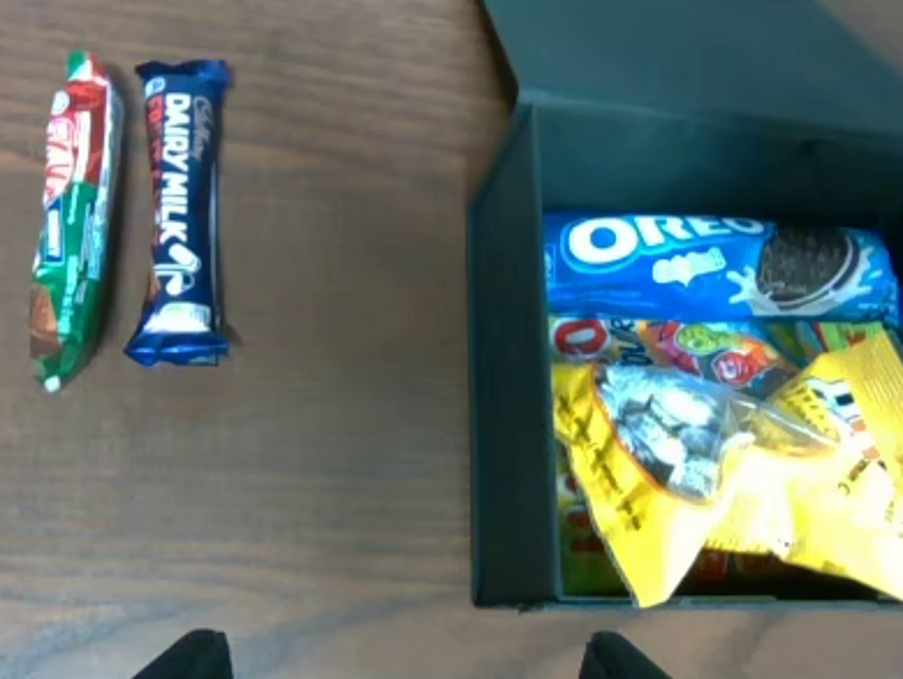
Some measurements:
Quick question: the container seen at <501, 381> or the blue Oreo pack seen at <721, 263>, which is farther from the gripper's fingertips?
the blue Oreo pack

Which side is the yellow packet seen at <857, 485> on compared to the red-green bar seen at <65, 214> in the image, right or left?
right

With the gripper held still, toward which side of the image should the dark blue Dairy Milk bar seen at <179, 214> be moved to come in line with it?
right

